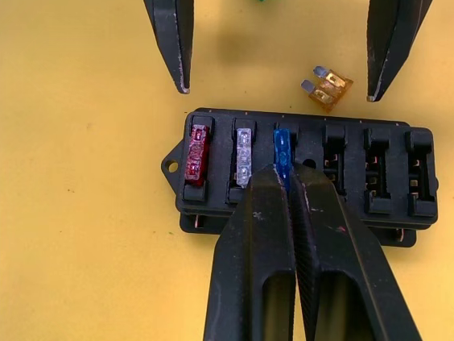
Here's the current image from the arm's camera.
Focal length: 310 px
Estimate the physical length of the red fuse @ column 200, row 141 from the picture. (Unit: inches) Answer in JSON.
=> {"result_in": 0.8}
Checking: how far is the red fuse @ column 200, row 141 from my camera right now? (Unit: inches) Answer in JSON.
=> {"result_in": 4.1}
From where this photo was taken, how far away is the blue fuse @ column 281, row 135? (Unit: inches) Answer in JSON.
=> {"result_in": 4.1}
